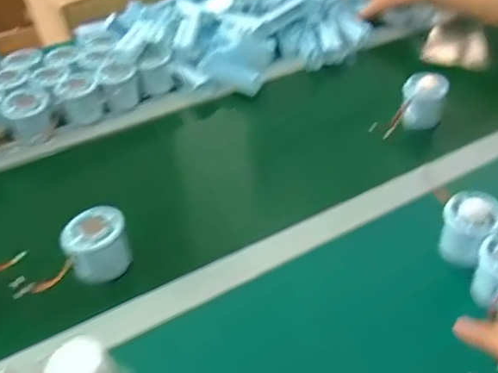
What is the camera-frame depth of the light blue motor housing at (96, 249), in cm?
55.5
